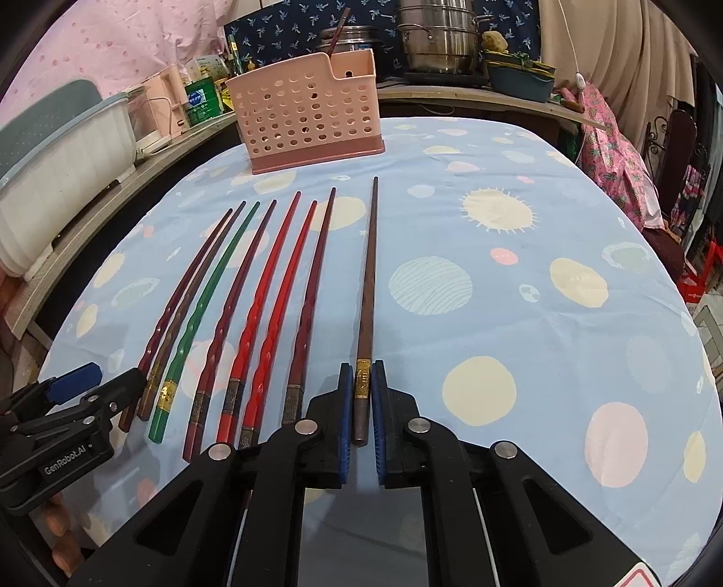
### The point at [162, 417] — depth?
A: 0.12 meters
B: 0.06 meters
A

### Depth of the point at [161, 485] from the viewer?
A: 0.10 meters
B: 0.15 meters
A

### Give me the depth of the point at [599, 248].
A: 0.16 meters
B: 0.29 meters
A

